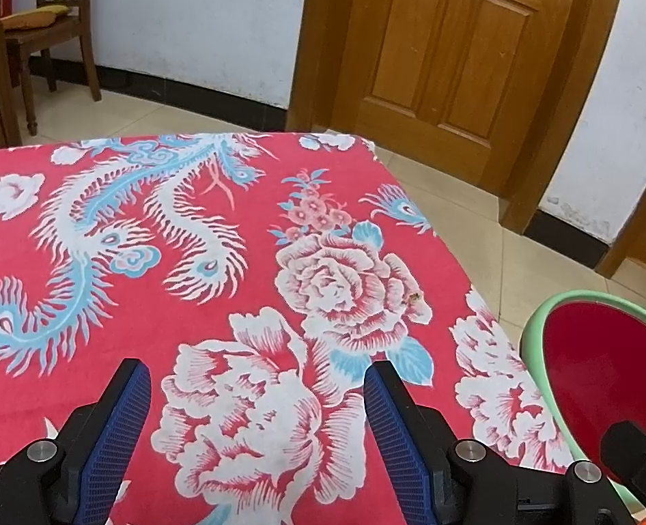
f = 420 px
> What is the depth value of the point at 57,102?
1. 280 centimetres 2. 499 centimetres 3. 891 centimetres 4. 157 centimetres
4
> Could you check which is nearer to the camera, the point at 377,416 or the point at 177,235?
1. the point at 177,235 2. the point at 377,416
2
> i need the depth for the point at 511,499
1. 6 centimetres 2. 3 centimetres 3. 13 centimetres
1
